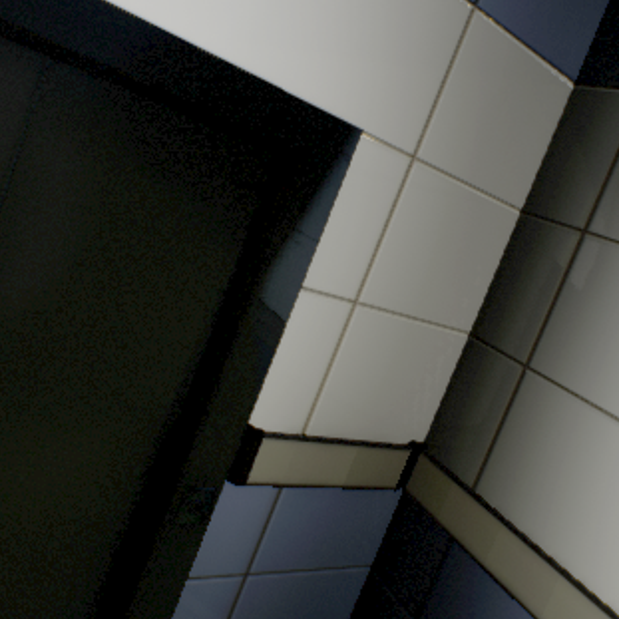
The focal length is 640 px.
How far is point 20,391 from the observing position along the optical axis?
5.99 ft

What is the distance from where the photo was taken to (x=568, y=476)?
189 cm

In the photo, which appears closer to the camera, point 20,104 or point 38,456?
point 20,104

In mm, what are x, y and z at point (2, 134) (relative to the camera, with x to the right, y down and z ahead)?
(-685, -408, 1587)

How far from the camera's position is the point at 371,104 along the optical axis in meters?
1.84

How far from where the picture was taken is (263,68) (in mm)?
1674

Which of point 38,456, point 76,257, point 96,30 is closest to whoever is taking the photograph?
point 96,30

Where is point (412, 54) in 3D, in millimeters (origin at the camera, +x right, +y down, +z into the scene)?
(316, -763, 1844)

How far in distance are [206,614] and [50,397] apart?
0.93 metres

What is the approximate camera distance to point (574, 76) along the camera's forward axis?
2155 mm

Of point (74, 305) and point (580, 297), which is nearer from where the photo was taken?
point (74, 305)

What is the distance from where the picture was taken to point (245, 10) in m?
1.60

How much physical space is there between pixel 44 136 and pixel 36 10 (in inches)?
12.2

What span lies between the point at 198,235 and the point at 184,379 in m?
0.45

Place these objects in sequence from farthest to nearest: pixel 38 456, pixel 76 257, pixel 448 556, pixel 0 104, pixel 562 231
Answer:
pixel 448 556, pixel 562 231, pixel 38 456, pixel 76 257, pixel 0 104

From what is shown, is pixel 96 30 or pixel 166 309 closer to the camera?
pixel 96 30

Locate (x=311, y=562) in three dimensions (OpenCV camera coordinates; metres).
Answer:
(0.03, 0.91, 2.39)

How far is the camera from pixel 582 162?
81.6 inches

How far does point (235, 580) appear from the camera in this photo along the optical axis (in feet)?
7.38

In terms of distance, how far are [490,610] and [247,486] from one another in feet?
2.90

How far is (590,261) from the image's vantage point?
1.97 metres

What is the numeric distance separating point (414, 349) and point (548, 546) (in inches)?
30.5

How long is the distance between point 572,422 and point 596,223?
0.66m
